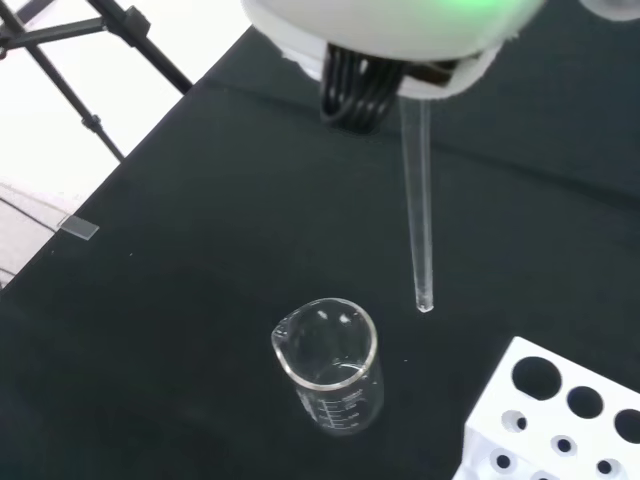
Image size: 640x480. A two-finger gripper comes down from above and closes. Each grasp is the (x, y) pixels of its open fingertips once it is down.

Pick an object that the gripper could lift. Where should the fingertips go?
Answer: [[271, 379], [390, 339]]

